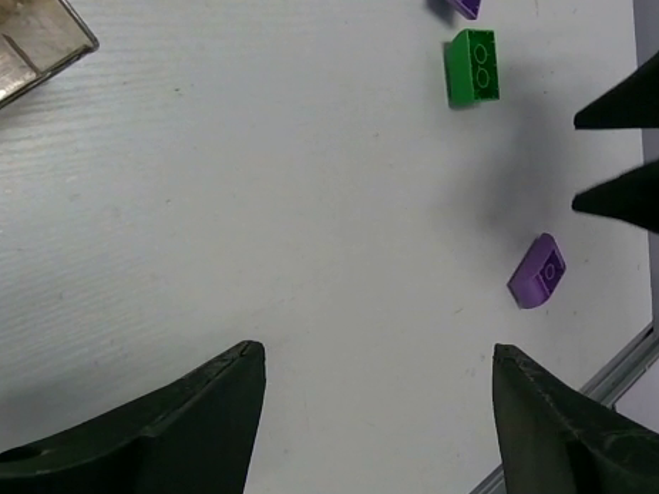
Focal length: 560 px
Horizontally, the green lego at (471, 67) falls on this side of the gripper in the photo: right
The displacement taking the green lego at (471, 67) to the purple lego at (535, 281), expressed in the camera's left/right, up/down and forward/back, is 6.5 cm to the right, 14.4 cm down and 8.7 cm forward.
